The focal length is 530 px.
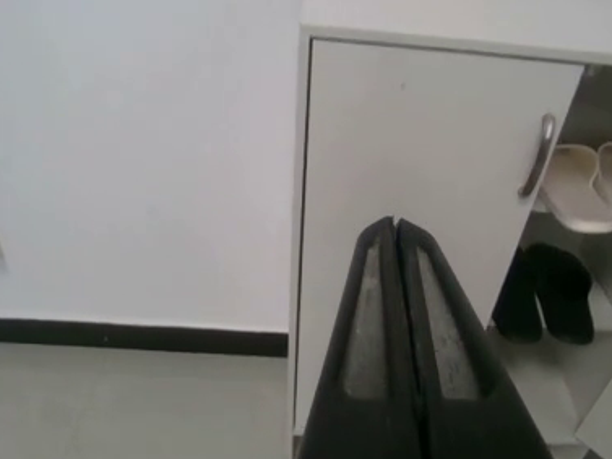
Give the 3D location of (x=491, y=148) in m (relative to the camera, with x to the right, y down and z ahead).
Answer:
(0.164, -0.072, 0.462)

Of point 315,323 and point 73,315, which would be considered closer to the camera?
point 315,323

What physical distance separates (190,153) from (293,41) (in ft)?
0.71

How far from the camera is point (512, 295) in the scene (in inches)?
27.58

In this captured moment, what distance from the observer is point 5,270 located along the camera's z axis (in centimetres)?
91.8

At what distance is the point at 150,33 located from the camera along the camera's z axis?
679 mm

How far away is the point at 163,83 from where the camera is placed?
28.11 inches

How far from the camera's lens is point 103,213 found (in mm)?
840

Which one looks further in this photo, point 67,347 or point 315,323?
point 67,347

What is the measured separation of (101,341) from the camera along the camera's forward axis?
0.99 meters

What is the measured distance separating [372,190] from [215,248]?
437 millimetres

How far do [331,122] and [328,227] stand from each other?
0.355 feet

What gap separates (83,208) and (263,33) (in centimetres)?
38.9

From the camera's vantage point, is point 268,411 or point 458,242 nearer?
point 458,242

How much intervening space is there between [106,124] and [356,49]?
45.8 centimetres

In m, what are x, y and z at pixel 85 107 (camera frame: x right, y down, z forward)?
(-0.290, -0.160, 0.741)

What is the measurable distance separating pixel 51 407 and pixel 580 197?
88.3 cm

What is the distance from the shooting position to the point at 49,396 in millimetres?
936

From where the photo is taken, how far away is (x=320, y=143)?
0.46 metres

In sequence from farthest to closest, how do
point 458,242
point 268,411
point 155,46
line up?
point 268,411 > point 155,46 > point 458,242

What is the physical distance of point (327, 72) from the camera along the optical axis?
0.42m

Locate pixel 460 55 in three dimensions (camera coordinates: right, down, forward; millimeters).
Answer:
(122, -136, 416)

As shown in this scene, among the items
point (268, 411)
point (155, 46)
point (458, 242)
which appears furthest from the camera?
point (268, 411)
